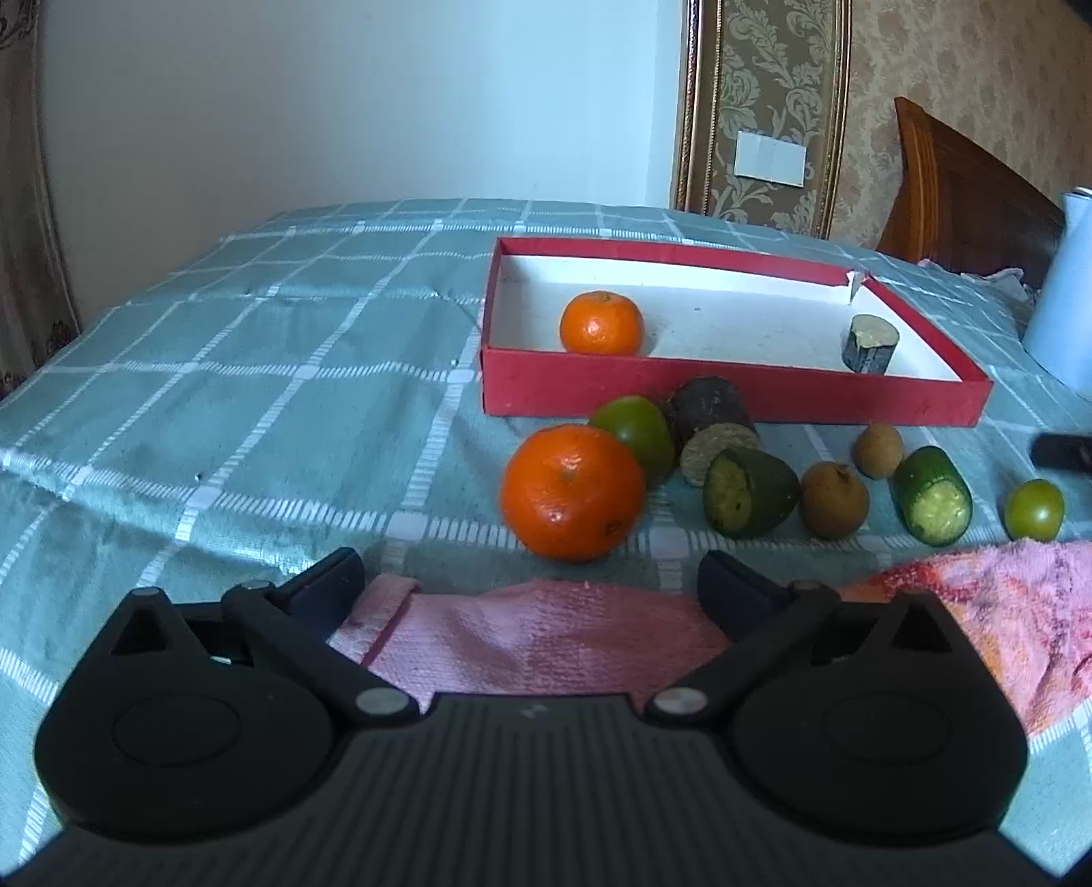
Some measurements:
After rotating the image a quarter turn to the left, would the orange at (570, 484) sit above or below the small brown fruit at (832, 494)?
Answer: Below
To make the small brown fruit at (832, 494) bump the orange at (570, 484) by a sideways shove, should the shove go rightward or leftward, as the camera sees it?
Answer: Leftward
